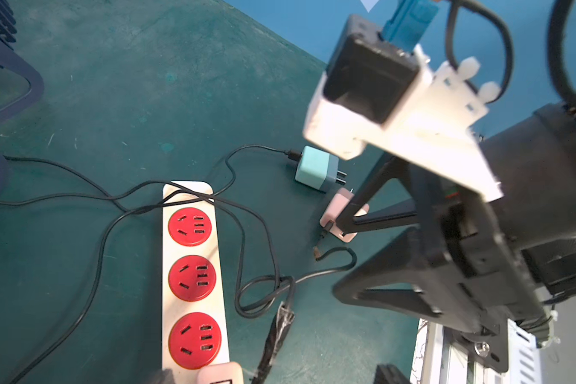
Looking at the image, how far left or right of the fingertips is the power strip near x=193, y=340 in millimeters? left by 58 millimeters
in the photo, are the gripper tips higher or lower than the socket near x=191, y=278 lower
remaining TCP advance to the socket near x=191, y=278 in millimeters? approximately 114 millimeters
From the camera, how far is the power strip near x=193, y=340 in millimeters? approximately 202 millimeters
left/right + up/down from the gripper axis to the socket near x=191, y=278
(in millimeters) left by 66 millimeters / down by 63 millimeters
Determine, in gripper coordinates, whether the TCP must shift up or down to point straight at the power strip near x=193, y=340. down
